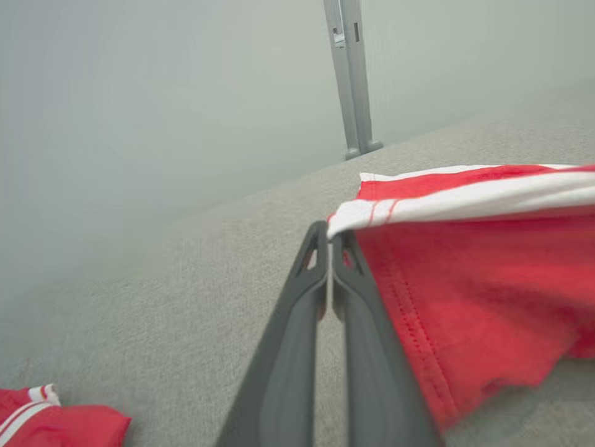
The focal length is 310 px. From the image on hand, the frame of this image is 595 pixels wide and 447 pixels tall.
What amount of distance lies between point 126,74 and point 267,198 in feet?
1.214

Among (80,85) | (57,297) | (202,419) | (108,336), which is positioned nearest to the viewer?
(202,419)

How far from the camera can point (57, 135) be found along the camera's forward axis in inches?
21.62

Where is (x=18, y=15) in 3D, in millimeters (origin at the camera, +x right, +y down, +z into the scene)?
(-424, -314, 452)

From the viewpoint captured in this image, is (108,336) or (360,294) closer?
(360,294)

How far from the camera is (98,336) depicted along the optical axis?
274mm

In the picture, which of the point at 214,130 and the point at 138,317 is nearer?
the point at 138,317

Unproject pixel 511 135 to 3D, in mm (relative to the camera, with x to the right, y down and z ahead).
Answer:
(278, -115, 367)

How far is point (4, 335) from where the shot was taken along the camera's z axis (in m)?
0.329

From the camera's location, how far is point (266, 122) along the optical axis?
0.639 metres

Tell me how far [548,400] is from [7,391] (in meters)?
0.354

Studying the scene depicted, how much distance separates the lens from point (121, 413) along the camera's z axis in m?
0.193

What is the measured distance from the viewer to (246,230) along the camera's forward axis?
34.1 centimetres

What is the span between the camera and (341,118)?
2.239 ft

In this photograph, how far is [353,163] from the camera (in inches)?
16.34

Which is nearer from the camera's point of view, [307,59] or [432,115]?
[307,59]

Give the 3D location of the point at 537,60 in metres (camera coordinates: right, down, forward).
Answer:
(0.643, -0.438, 0.735)

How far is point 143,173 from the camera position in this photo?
0.625 metres

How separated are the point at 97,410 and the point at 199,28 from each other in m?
0.561

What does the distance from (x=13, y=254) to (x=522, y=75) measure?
1.274 m

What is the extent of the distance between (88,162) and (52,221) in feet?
0.493

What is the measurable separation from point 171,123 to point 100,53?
0.499 feet

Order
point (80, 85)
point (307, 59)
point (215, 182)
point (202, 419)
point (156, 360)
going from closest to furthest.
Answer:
point (202, 419) < point (156, 360) < point (80, 85) < point (307, 59) < point (215, 182)
